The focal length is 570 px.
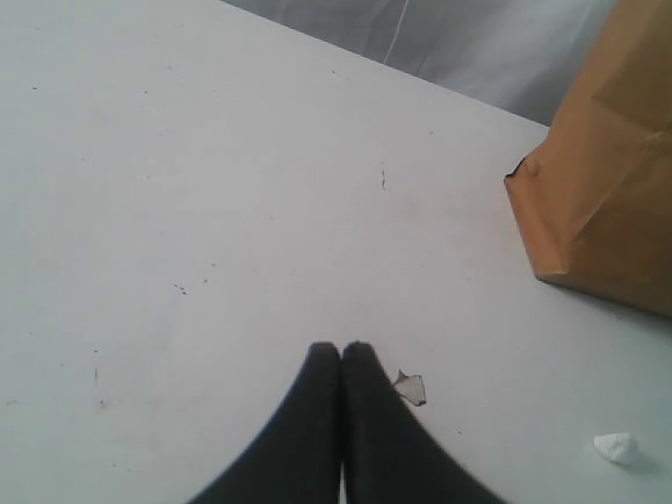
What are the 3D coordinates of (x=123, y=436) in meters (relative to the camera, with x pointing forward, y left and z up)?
(0.245, 0.089, -0.077)

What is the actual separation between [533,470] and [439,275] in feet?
0.467

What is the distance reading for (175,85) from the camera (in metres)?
0.472

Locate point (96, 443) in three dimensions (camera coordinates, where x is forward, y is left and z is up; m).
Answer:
(0.239, 0.098, -0.078)

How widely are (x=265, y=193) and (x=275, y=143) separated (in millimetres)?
70

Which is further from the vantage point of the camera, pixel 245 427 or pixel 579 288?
pixel 579 288

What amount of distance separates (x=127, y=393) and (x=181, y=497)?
0.054m

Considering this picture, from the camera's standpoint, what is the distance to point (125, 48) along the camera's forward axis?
1.601ft

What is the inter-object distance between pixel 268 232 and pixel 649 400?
0.915 ft

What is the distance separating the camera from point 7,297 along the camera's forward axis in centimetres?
27.4

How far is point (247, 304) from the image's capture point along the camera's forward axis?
12.81 inches

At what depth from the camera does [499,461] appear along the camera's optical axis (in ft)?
1.012

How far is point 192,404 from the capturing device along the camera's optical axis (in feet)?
0.876

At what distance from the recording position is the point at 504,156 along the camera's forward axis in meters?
0.594

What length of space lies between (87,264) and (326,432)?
0.259 m

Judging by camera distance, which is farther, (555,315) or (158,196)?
(555,315)

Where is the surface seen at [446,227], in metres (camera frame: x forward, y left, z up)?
(0.459, -0.089, 0.020)

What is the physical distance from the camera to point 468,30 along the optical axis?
27.78 inches

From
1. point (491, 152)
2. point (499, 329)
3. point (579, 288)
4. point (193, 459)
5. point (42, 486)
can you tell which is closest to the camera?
point (42, 486)

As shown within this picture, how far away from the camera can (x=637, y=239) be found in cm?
40.3

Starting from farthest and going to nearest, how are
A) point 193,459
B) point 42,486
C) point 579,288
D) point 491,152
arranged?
point 491,152 > point 579,288 > point 193,459 > point 42,486

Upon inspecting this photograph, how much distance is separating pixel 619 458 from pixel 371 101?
386 millimetres

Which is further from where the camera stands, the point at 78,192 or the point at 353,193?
the point at 353,193
